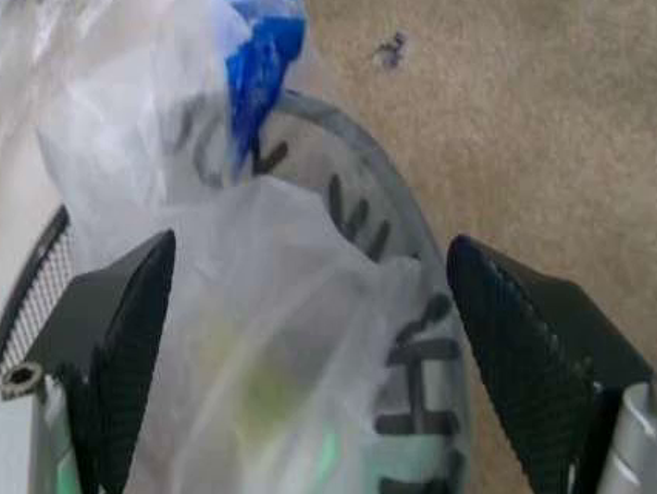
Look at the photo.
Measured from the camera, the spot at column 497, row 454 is 38.1 centimeters away.
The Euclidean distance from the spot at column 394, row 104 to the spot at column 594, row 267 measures 22.5 centimeters.
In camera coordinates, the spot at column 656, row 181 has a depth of 41.9 centimeters.
